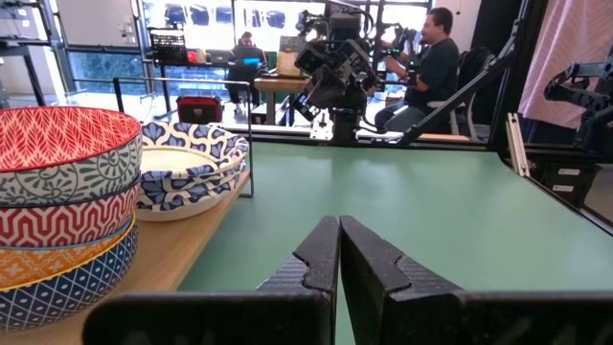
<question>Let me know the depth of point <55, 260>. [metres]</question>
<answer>~0.184 m</answer>
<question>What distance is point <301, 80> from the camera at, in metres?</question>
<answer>~2.072 m</answer>
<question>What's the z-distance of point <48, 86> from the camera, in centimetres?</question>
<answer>~371.2 cm</answer>
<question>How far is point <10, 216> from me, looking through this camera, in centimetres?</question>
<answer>~16.2 cm</answer>
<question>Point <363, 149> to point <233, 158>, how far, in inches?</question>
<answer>~17.7 in</answer>
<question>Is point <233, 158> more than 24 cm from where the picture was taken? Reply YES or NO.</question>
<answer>YES</answer>
